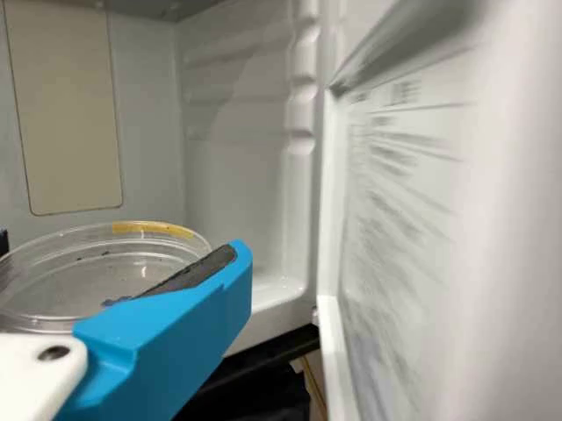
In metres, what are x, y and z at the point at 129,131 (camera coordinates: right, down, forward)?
(-0.186, -0.097, 0.488)

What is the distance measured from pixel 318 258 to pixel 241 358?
0.109 metres

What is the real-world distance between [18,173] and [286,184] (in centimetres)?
30.0

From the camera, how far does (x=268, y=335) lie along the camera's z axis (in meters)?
0.351

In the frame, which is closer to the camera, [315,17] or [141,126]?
[315,17]

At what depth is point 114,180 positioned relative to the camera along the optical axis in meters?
0.490

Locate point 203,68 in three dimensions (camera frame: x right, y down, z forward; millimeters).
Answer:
(-88, -160, 449)

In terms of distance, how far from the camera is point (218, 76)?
0.427 m

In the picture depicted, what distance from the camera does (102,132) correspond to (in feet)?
1.536

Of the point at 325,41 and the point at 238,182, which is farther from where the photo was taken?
the point at 238,182

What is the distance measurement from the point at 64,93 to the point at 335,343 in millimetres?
391

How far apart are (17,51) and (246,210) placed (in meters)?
0.286

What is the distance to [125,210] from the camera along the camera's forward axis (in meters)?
0.508

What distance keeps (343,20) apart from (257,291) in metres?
0.235

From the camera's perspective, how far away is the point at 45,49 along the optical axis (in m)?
0.419

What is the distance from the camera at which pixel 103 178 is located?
0.482 meters

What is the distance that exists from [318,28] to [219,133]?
0.596 feet

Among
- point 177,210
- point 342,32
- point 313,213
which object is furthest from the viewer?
point 177,210

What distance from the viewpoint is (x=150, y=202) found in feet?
1.715

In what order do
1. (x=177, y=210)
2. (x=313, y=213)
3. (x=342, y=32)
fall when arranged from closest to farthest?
(x=342, y=32)
(x=313, y=213)
(x=177, y=210)

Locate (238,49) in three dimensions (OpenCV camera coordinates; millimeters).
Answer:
(-42, -158, 390)

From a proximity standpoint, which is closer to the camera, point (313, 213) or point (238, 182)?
point (313, 213)

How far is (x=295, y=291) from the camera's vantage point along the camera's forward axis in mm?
363
